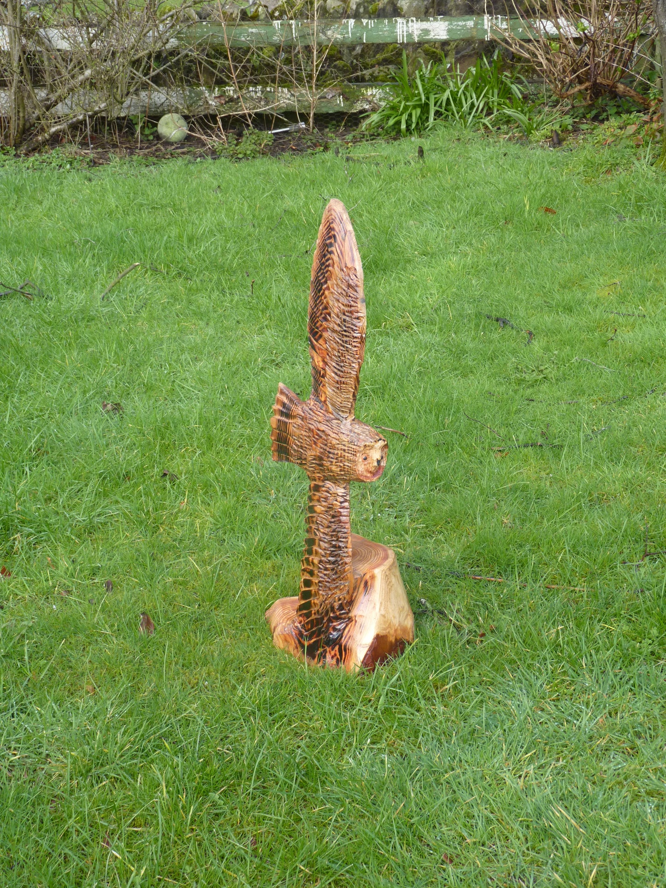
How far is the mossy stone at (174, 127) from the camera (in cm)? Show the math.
Edges: (157, 127), (188, 127)
Physical size ≈ 32.0 cm
Apparent size = 188 - 157 = 31 px
Focal length ≈ 800 px
Depth = focal length * physical size / apparent size = 800 * 32.0 / 31 = 825.8 cm
